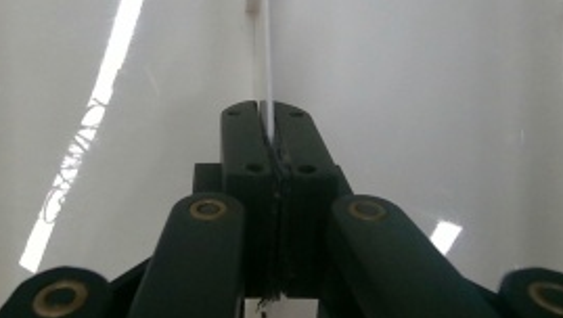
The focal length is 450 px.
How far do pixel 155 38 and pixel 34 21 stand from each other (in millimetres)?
49

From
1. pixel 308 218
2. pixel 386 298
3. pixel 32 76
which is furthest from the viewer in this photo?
pixel 32 76

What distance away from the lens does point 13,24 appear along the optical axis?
16.6 centimetres

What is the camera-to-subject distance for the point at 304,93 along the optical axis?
17.4 centimetres

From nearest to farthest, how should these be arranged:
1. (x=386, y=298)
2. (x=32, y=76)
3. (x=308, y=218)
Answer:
(x=386, y=298) → (x=308, y=218) → (x=32, y=76)

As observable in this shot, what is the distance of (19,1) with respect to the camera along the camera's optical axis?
0.543 ft

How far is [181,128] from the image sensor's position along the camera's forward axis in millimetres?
172

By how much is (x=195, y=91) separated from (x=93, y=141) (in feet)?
0.146

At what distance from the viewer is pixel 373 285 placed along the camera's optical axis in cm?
6.5

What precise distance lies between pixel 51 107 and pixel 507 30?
177mm

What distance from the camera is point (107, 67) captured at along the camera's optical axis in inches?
6.65

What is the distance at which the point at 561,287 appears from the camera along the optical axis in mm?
68

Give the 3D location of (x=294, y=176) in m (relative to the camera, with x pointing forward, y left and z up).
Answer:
(0.085, -0.002, -0.003)

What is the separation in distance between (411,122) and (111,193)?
117mm

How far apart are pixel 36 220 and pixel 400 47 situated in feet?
0.511

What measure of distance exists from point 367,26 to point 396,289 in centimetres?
13.1

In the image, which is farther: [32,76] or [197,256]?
[32,76]

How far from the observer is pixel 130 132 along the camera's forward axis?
170mm

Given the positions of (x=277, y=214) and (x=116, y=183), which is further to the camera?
(x=116, y=183)

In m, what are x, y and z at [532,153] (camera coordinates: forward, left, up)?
(0.180, -0.093, 0.002)

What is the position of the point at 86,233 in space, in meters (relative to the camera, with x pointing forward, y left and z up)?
(0.170, 0.076, -0.029)

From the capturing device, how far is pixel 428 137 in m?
0.177

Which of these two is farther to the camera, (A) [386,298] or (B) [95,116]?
(B) [95,116]
